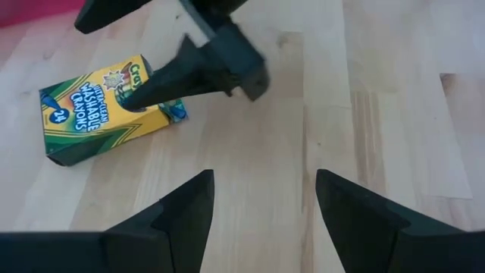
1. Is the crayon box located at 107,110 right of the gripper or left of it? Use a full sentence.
The lateral correction needed for the crayon box located at 107,110 is to the left.
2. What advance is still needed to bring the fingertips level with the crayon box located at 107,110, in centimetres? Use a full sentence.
The fingertips would draw level with the crayon box located at 107,110 after a forward move of 11.2 cm.
